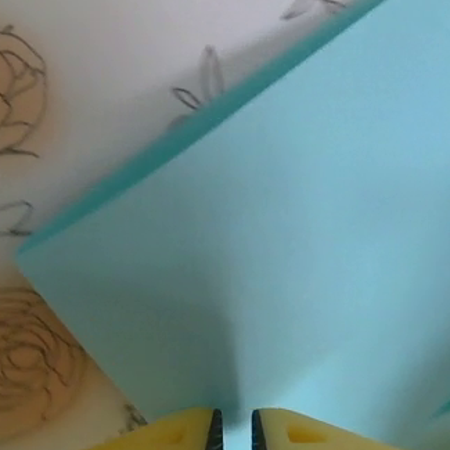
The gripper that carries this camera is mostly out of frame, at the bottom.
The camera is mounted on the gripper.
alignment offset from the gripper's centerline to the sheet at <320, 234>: right: 16 mm, then up: 26 mm
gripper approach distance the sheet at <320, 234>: 24 mm
